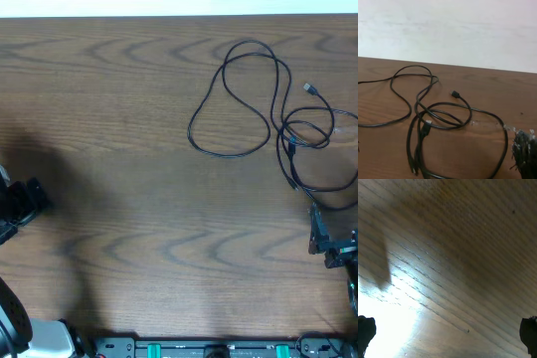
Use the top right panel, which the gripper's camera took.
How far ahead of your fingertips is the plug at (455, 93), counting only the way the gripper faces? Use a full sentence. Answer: The remaining forward travel before the fingers are even with the plug at (455, 93) is 31.3 centimetres.
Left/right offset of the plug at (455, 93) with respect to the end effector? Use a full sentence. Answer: Laterally, the plug at (455, 93) lies away from the gripper tips by 6.7 centimetres to the right.
